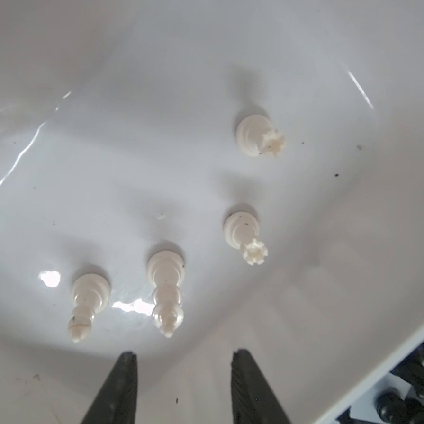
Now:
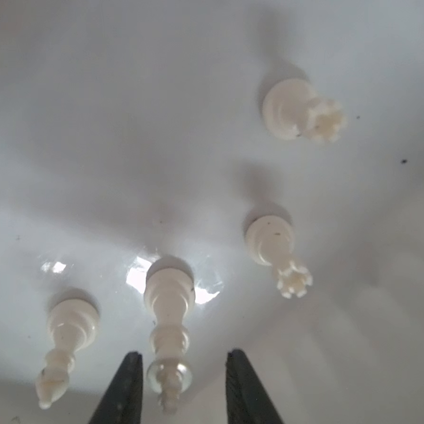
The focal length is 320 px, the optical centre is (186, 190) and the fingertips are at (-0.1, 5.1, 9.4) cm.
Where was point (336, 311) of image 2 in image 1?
[290, 283]
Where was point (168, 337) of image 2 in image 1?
[166, 292]
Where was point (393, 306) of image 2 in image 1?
[328, 275]
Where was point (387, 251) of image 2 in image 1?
[326, 238]
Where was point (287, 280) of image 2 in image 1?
[252, 253]
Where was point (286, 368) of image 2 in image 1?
[253, 327]
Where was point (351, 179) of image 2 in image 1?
[299, 186]
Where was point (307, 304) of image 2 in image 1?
[270, 280]
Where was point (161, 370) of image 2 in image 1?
[161, 310]
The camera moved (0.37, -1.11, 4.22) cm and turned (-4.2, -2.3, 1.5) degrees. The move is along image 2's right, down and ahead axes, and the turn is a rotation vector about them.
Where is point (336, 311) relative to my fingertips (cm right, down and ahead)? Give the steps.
Same point in image 1: (290, 283)
Lens distortion: small
Corrected for the turn = (290, 283) rotated by (4.2, 2.3, -1.5) degrees = (304, 256)
Disparity in y = 256 − 311 = -55 px
Pixels from centre = 256 − 190 = 66 px
Depth = (focal length × move down − pixels from centre × move ahead) / disparity = (320 × (-1.11) − 66 × 4.22) / (-55) = (-355.2 − 278.52) / (-55) = -633.72 / (-55) = 11.5 cm
Right of the camera ≈ 5.4 cm
Down from the camera ≈ 4.1 cm
From the fingertips = (right, down, depth) − fingertips = (5.4, 4.1, 11.5) − (-0.1, 5.1, 9.4) = (5.5, -1.0, 2.1) cm
Between the fingers? no
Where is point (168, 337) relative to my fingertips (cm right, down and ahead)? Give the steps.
Same point in image 1: (166, 292)
Lens distortion: small
Corrected for the turn = (166, 292) rotated by (4.2, 2.3, -1.5) degrees = (181, 267)
Disparity in y = 267 − 337 = -70 px
Pixels from centre = 267 − 190 = 77 px
Depth = (focal length × move down − pixels from centre × move ahead) / disparity = (320 × (-1.11) − 77 × 4.22) / (-70) = (-355.2 − 324.94) / (-70) = -680.14 / (-70) = 9.7 cm
Right of the camera ≈ -0.5 cm
Down from the camera ≈ 4.2 cm
From the fingertips = (right, down, depth) − fingertips = (-0.5, 4.2, 9.7) − (-0.1, 5.1, 9.4) = (-0.4, -0.9, 0.3) cm
Between the fingers? maybe
